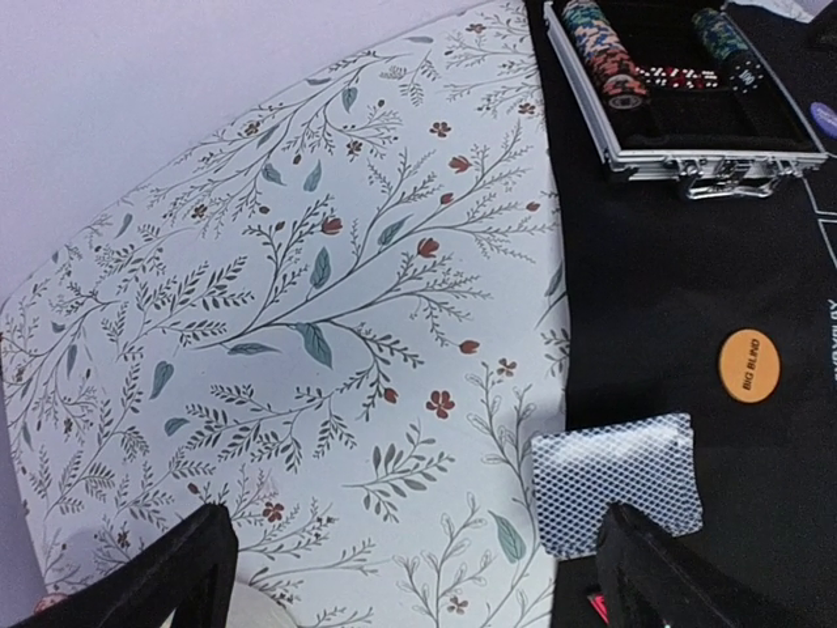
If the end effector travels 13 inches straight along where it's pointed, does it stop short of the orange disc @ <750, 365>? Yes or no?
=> No
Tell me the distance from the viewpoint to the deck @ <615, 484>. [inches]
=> 8.3 inches
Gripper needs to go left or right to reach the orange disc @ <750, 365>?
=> Right
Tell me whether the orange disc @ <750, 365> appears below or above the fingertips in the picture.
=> Above
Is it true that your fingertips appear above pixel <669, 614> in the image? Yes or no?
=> Yes
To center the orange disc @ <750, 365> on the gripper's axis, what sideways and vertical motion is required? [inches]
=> Right: 8.6 inches, down: 1.9 inches
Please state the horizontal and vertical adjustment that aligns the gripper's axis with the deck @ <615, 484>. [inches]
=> Right: 4.2 inches, down: 3.5 inches
